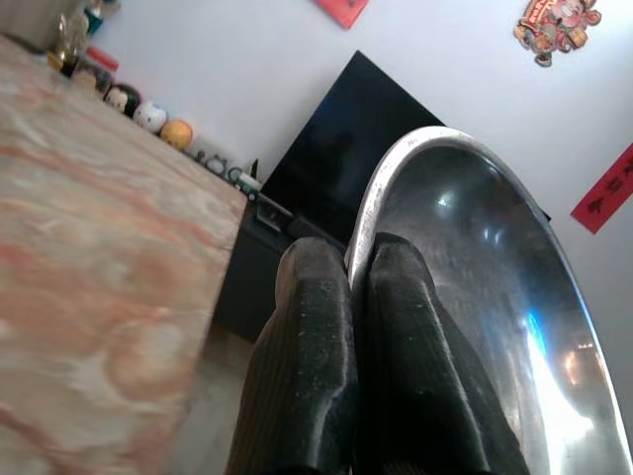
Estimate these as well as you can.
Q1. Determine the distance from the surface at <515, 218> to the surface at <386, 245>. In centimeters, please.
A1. Somewhere around 13.3 cm.

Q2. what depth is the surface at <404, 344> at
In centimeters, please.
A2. The surface at <404, 344> sits about 6.1 cm away.

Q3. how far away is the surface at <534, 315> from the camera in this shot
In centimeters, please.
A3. That's 21.0 cm.

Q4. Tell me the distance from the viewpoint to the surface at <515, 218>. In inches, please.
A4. Roughly 7.7 in from the viewpoint.

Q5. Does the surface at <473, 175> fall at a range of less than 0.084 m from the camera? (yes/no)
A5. No.

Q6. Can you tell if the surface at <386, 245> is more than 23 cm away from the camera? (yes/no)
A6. No.

